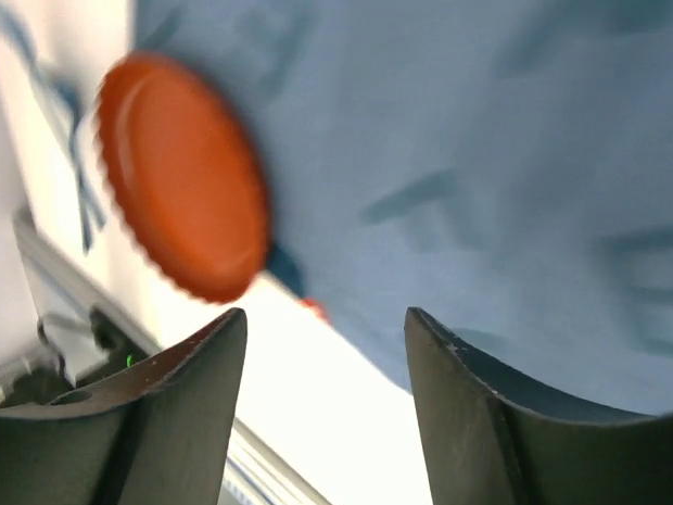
The spot at pixel (x=453, y=338) to the spot at pixel (x=167, y=477), how far? Measure in cm.
Answer: 7.4 centimetres
Please report the distance between the lens and the spot at pixel (x=377, y=199). Measure in cm.
Answer: 21.7 centimetres
between the spot at pixel (x=490, y=55) and the spot at pixel (x=453, y=338) which is further from camera
Answer: The spot at pixel (x=490, y=55)
So which is further, the spot at pixel (x=195, y=488) or the spot at pixel (x=39, y=126)?
Answer: The spot at pixel (x=39, y=126)
What's the depth of the spot at pixel (x=587, y=202) in this frame? Measure in cm.
Answer: 15.8 centimetres
